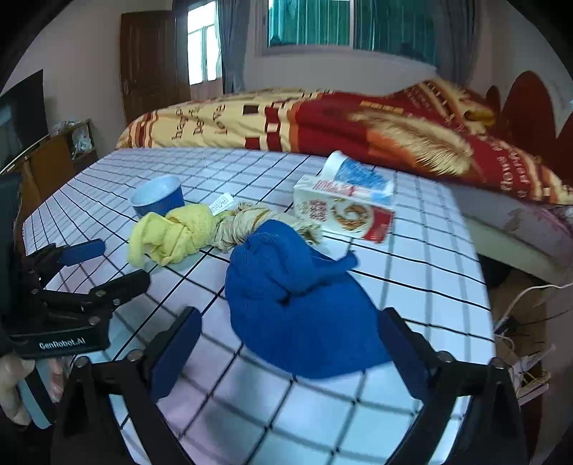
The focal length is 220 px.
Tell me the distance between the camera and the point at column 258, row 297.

~6.1in

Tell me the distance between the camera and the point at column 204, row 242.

~8.3in

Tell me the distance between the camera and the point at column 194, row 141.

~21.5in

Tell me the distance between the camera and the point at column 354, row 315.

~6.2in

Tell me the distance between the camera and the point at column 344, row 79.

~54.6in

